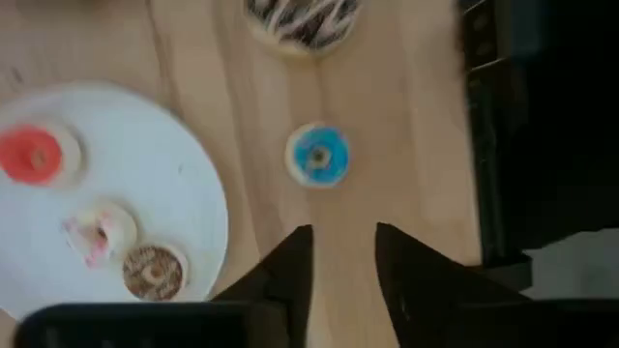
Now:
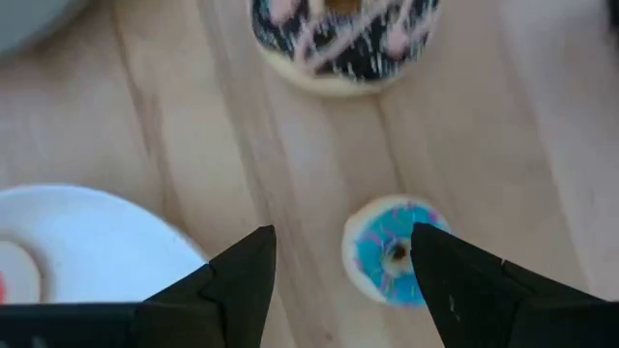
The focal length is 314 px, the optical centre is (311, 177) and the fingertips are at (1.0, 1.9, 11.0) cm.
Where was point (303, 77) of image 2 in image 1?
[272, 43]
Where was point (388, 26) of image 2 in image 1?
[326, 18]
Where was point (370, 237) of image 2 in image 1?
[302, 142]
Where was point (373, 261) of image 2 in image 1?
[302, 157]
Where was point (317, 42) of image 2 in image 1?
[282, 21]
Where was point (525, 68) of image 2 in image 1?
[409, 57]
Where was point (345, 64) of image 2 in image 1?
[298, 38]
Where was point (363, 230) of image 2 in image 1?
[298, 138]
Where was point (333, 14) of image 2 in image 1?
[293, 6]
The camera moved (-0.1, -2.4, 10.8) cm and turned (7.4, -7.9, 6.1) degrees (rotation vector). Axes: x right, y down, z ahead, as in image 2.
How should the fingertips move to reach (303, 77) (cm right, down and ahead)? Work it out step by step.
In image 1: (272, 43)
Lens distortion: small, but the point shifts too little to triangulate reliably
Estimated depth: about 14.6 cm
Right of the camera = (x - centre x) * depth / focal length = (303 - 311) * 14.6 / 314 = -0.4 cm
Down from the camera = (y - centre y) * depth / focal length = (77 - 177) * 14.6 / 314 = -4.6 cm
From the fingertips = (right, down, depth) - fingertips = (-0.4, -4.6, 14.6) - (1.0, 1.9, 11.0) = (-1.4, -6.5, 3.6) cm
If I closed now, would that point be between the fingertips? no
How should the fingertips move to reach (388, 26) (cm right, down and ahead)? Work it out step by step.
In image 1: (326, 18)
Lens distortion: small, but the point shifts too little to triangulate reliably
Estimated depth: about 14.2 cm
Right of the camera = (x - centre x) * depth / focal length = (388 - 311) * 14.2 / 314 = 3.5 cm
Down from the camera = (y - centre y) * depth / focal length = (26 - 177) * 14.2 / 314 = -6.8 cm
From the fingertips = (right, down, depth) - fingertips = (3.5, -6.8, 14.2) - (1.0, 1.9, 11.0) = (2.5, -8.7, 3.2) cm
If I closed now, would that point be between the fingertips? no
